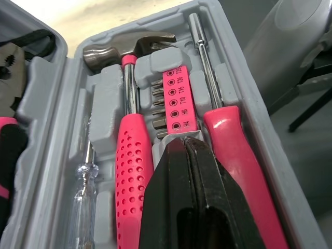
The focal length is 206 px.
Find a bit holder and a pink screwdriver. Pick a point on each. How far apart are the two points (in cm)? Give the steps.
Bit holder: pixel (176, 98), depth: about 11.7 cm
Pink screwdriver: pixel (238, 155), depth: about 9.4 cm
Gap across the image: about 4.0 cm
Depth gap = 11.7 - 9.4 = 2.3 cm
Total distance = sqrt(gap across the image^2 + depth gap^2) = sqrt(4.0^2 + 2.3^2) = 4.6 cm
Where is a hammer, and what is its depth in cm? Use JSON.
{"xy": [129, 155], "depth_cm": 10.5}
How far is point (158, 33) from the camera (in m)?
0.150
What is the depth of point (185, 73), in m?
0.124
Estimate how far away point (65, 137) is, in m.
0.122
